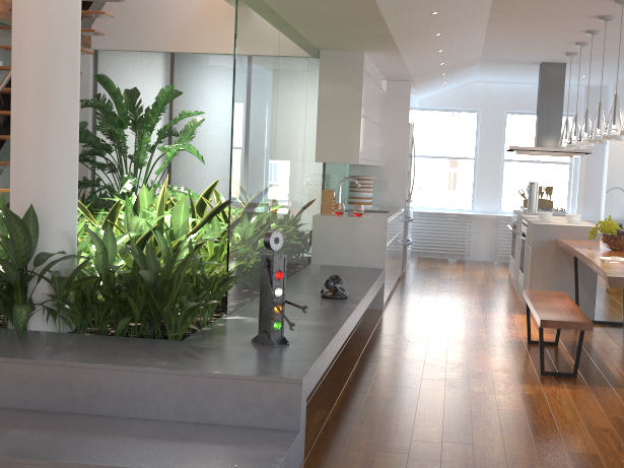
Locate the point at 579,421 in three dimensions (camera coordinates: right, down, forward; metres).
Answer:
(1.39, 0.97, 4.58)

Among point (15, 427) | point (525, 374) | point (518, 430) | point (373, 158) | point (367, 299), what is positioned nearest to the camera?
point (15, 427)

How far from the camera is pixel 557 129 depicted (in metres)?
10.0

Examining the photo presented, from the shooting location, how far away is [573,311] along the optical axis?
5805mm

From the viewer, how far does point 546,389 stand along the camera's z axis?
525cm

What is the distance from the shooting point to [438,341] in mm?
6613

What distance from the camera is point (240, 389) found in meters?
3.76

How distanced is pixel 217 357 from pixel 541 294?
128 inches

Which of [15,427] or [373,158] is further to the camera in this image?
[373,158]

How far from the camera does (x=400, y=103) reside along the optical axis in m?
10.3

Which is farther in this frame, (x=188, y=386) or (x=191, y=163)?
(x=191, y=163)

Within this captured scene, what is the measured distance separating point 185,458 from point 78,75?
7.21 feet

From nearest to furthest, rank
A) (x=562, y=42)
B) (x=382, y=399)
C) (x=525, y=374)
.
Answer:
(x=382, y=399) < (x=525, y=374) < (x=562, y=42)

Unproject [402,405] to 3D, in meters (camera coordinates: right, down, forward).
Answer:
(0.48, 0.92, 4.78)

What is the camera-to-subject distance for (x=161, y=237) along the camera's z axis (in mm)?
5111

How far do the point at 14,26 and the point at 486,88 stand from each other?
914cm

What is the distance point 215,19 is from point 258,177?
3.34 meters

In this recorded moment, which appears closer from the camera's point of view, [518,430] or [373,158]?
[518,430]

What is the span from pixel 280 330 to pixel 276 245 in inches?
16.6

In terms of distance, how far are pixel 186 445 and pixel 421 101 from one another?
32.7ft

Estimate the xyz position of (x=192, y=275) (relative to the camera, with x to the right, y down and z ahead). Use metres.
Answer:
(-0.66, 0.23, 4.99)

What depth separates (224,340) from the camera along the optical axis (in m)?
4.47

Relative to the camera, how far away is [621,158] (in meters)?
11.9
